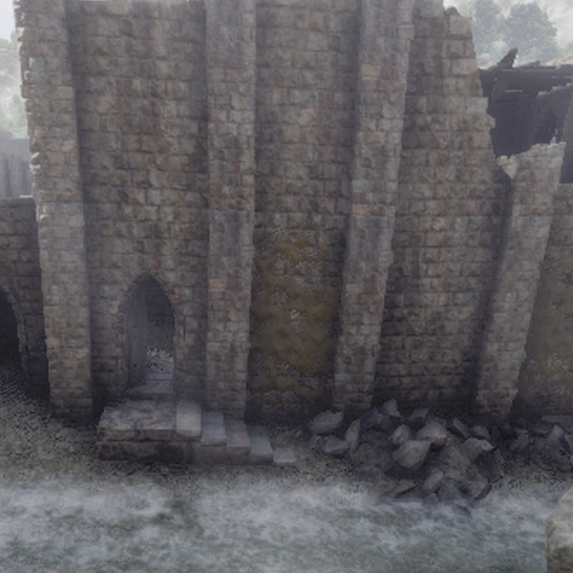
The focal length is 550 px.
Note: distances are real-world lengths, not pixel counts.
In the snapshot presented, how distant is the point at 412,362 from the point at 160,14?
1278cm

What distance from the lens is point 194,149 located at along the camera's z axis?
16.9m

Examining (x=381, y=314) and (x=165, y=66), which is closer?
(x=165, y=66)

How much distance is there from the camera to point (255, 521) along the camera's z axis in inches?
548

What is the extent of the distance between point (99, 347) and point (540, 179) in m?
14.5

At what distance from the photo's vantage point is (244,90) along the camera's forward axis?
16526 millimetres

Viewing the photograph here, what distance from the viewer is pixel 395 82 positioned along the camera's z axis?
17217mm

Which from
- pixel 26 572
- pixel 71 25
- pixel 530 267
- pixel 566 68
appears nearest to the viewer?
pixel 26 572

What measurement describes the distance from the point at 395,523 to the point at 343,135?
11265 millimetres

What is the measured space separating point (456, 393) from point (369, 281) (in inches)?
210

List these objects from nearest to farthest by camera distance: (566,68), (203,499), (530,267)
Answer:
(203,499) < (530,267) < (566,68)

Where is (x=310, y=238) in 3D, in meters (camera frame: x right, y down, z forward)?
(0.67, -1.34, 17.85)

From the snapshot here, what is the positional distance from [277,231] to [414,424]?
760 centimetres

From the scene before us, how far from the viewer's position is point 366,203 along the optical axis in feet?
57.7

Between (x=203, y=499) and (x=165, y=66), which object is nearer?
(x=203, y=499)

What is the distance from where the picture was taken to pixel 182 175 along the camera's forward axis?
16.9 meters

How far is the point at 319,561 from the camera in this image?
12889 millimetres

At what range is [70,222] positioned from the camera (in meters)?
16.2

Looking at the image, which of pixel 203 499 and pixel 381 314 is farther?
pixel 381 314

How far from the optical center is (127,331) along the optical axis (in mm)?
17510

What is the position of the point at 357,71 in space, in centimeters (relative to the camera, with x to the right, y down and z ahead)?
(188, -583, 1739)

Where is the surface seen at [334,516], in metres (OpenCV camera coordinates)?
(1.35, 6.41, 14.67)

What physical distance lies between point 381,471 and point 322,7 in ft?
43.3
